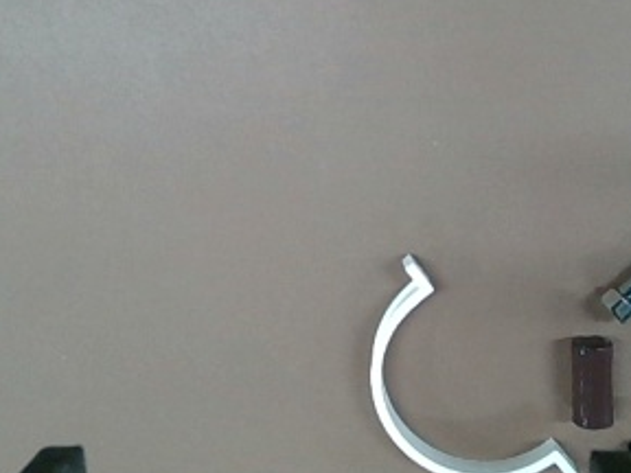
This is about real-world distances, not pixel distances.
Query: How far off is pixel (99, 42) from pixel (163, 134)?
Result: Around 3.1 inches.
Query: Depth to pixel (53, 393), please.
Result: Looks like 26.0 inches.
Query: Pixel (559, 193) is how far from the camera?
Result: It's about 23.4 inches away.
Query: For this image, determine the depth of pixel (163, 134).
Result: 24.2 inches.
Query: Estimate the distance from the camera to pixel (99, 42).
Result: 23.9 inches, roughly.
